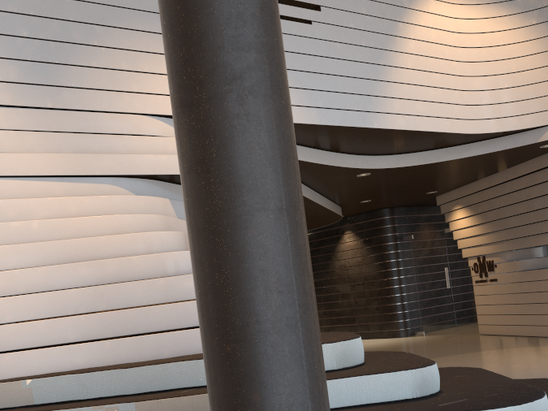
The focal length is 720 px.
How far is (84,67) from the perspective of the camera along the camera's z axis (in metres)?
5.85

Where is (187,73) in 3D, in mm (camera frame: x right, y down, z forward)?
(-260, -389, 2186)

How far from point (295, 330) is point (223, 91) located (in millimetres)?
731

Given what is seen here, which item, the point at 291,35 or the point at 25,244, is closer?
the point at 25,244

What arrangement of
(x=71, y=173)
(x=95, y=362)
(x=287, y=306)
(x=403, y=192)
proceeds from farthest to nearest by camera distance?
1. (x=403, y=192)
2. (x=71, y=173)
3. (x=95, y=362)
4. (x=287, y=306)

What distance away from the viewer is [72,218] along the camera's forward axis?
17.0ft

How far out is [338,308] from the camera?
16.0 m

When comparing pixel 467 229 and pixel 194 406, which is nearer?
pixel 194 406

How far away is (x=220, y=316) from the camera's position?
2094mm

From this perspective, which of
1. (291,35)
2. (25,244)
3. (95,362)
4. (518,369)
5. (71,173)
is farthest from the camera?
(518,369)

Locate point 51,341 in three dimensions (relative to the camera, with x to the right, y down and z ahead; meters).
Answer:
(-1.44, 0.88, 4.50)

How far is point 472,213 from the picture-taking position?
13044 mm

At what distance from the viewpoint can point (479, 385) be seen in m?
4.16

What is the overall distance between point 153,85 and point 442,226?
9330 mm

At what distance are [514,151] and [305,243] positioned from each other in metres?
8.40

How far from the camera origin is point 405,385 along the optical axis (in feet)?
12.8

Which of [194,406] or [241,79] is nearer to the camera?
[241,79]

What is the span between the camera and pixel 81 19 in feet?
19.4

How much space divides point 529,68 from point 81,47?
5.96 meters

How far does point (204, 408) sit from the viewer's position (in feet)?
12.7

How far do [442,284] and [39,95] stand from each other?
34.5 ft

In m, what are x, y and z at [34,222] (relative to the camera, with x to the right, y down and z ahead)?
(-1.72, 0.11, 5.06)

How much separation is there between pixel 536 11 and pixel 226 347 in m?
8.63
